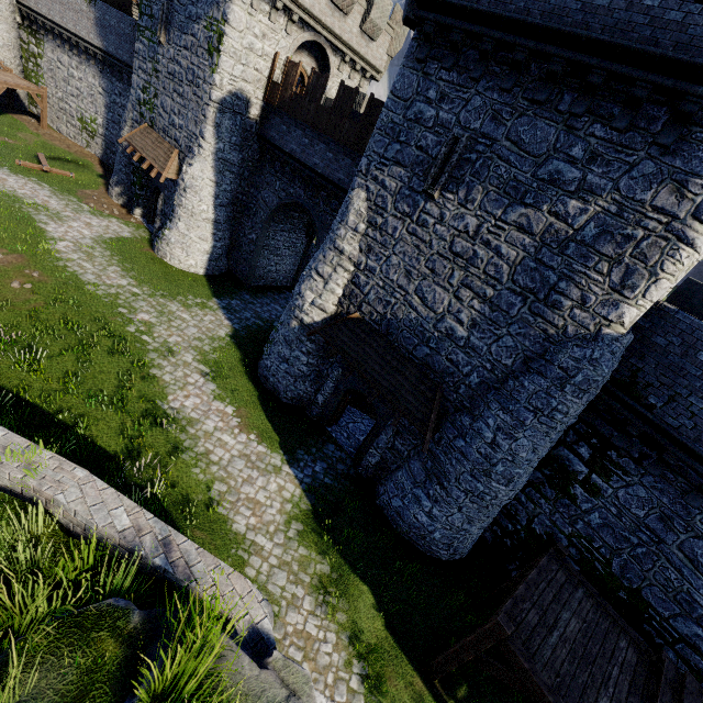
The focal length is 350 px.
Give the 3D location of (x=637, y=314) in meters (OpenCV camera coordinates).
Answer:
(6.92, -0.89, 8.50)

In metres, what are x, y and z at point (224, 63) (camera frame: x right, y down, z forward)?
(-6.01, -13.66, 16.66)

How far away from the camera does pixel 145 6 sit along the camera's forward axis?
19.9 m

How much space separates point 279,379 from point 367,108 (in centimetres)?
1219

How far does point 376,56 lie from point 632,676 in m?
28.8

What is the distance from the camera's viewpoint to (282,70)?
1841 centimetres

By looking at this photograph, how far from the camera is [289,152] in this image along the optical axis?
18.3 metres

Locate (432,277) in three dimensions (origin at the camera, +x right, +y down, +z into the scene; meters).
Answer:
(2.63, -2.41, 11.45)

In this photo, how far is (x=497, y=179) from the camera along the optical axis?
9844 millimetres

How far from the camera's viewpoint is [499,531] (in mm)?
13094

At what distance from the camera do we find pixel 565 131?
873 cm

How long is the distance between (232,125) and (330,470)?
18.0 m

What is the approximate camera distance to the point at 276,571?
9891mm

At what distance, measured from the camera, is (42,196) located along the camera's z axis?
829 inches

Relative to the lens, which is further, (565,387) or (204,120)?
(204,120)

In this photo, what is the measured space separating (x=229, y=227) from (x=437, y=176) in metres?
15.3

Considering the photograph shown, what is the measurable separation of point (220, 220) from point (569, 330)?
19185 mm

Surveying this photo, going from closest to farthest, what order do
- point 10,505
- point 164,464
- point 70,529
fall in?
point 10,505, point 70,529, point 164,464

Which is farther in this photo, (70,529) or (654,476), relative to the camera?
(654,476)

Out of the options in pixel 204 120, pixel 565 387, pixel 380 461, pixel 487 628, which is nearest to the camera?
pixel 487 628

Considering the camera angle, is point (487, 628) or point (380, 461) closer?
point (487, 628)

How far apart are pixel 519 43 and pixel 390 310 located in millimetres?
7796

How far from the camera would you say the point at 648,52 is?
7.25 metres
